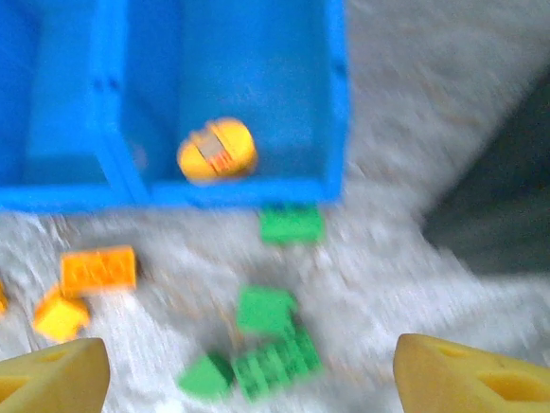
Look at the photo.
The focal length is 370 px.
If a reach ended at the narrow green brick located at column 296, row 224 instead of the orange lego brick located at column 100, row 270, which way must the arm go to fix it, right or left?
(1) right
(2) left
(2)
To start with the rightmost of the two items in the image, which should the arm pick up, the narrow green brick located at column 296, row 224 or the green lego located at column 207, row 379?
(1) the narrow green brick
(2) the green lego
(1)
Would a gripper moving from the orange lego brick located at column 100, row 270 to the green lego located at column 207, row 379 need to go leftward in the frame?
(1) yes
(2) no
(2)
